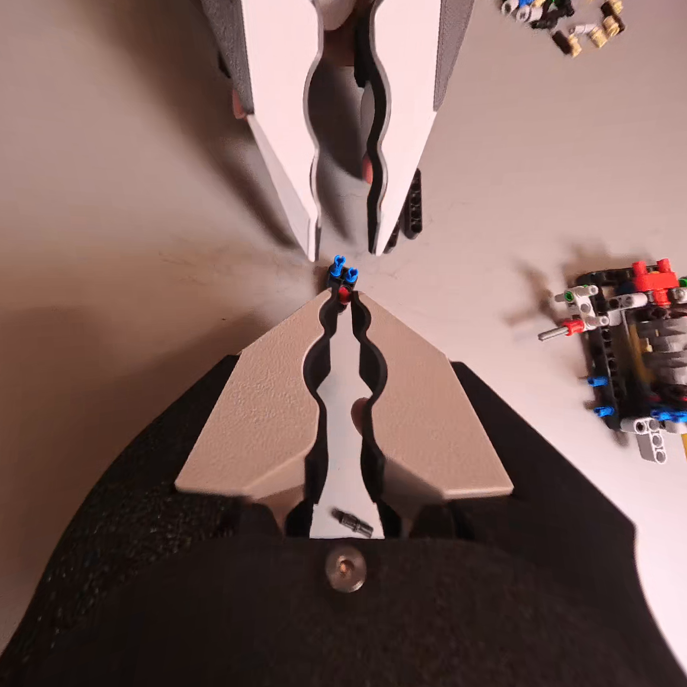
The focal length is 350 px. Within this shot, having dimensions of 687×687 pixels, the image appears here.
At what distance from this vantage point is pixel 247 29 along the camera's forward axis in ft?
0.360

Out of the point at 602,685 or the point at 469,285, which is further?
the point at 469,285

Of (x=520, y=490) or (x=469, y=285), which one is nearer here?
(x=520, y=490)

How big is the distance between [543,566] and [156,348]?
0.165 m

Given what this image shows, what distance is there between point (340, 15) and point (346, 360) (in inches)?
5.88

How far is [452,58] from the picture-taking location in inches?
4.92

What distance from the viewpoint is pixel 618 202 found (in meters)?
0.212

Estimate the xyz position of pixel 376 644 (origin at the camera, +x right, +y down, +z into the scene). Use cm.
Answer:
(0.4, 3.7, 4.5)

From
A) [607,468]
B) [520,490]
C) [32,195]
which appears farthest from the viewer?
[607,468]

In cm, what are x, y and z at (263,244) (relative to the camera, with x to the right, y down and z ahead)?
(-4.1, -5.2, 17.8)

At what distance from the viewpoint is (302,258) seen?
18.0 centimetres

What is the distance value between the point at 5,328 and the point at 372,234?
171 mm

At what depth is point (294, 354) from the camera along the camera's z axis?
0.320 feet

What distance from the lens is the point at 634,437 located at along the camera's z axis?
19.6 cm

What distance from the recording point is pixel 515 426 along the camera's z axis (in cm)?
7.7

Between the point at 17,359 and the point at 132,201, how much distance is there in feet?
0.289

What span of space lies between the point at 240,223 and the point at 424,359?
130 millimetres

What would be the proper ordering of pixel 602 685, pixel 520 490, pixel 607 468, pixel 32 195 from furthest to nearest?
pixel 607 468, pixel 32 195, pixel 520 490, pixel 602 685

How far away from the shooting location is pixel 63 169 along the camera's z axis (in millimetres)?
168

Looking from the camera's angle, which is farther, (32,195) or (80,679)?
(32,195)

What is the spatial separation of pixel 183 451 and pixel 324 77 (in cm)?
21.5

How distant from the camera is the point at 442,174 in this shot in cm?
19.7

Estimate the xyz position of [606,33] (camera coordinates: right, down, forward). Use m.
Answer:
(0.183, -0.216, 0.226)
